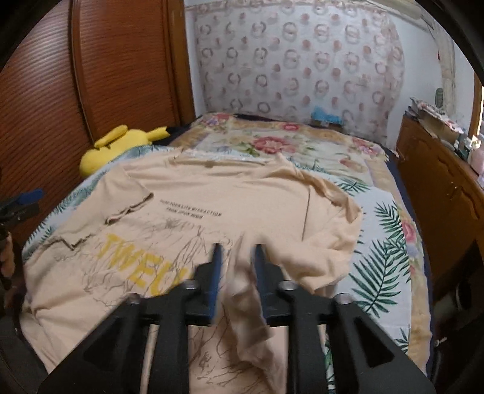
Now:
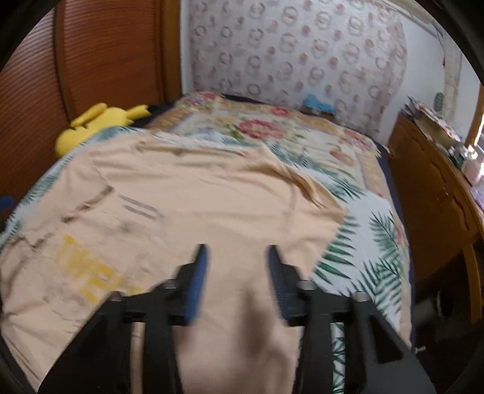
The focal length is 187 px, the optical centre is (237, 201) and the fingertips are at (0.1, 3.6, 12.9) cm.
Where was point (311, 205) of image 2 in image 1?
[325, 201]
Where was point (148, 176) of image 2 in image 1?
[185, 184]
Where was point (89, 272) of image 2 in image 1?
[137, 262]
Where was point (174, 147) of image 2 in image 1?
[204, 161]
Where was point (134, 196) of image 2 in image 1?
[175, 200]
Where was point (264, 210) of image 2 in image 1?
[286, 206]
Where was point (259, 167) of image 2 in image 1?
[278, 172]
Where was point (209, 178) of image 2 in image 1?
[238, 183]
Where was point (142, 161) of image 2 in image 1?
[176, 172]
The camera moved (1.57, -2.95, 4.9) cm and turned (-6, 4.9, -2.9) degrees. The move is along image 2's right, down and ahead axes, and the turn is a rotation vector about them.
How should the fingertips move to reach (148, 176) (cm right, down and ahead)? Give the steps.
In image 1: (185, 184)
Lens distortion: too large to triangulate
Depth by eye ≈ 24.7 cm
Right of the camera ≈ -12.7 cm
Down from the camera ≈ -3.6 cm
From the fingertips = (right, down, depth) − fingertips = (-12.7, -3.6, 24.7) − (0.1, 3.6, 12.9) = (-12.8, -7.2, 11.8) cm
Would closing now pinch that exact spot? no
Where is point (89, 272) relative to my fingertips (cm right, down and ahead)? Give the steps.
In image 1: (137, 262)
Lens distortion: too large to triangulate
Depth by eye ≈ 14.4 cm
Right of the camera ≈ -16.0 cm
Down from the camera ≈ 7.8 cm
From the fingertips = (right, down, depth) − fingertips = (-16.0, 7.8, 14.4) − (0.1, 3.6, 12.9) = (-16.1, 4.2, 1.5) cm
Would closing now pinch that exact spot? no
